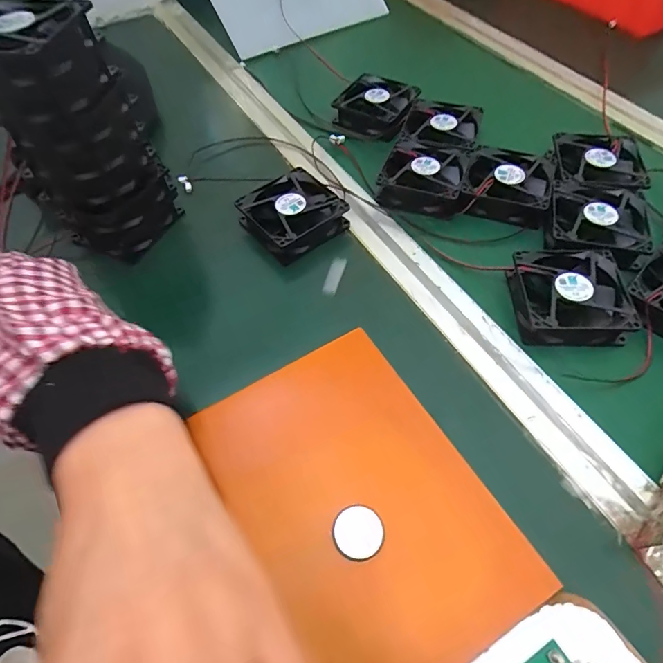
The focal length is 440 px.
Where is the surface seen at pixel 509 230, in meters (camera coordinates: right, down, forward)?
(0.167, -0.095, 0.412)

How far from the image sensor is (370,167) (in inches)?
19.96

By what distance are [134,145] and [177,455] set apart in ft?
0.998

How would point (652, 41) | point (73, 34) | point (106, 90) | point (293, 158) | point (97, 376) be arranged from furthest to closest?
point (652, 41)
point (293, 158)
point (106, 90)
point (73, 34)
point (97, 376)

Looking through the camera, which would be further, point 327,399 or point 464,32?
point 464,32

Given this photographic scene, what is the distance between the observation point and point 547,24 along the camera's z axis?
0.643m

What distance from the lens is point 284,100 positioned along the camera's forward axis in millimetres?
678

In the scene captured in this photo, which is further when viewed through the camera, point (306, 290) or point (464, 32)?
point (464, 32)

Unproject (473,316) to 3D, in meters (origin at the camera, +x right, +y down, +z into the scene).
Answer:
(0.116, -0.012, 0.359)

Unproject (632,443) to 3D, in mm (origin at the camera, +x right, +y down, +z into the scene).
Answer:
(248, 93, 361)

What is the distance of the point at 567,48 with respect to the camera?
64.9 centimetres

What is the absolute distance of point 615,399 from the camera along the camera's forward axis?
1.198 ft

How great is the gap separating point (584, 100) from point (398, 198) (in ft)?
0.921

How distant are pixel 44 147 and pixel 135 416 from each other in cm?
26.8

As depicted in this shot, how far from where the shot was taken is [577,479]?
0.949ft

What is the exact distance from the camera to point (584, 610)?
23.5 centimetres

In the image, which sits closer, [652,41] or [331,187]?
[331,187]

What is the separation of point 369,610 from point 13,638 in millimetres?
164

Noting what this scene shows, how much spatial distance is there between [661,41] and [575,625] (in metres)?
0.743

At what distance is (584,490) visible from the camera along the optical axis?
28.5cm

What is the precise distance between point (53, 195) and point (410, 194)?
1.044 ft

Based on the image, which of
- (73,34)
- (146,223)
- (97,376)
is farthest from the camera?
(146,223)

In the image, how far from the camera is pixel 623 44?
0.611 m
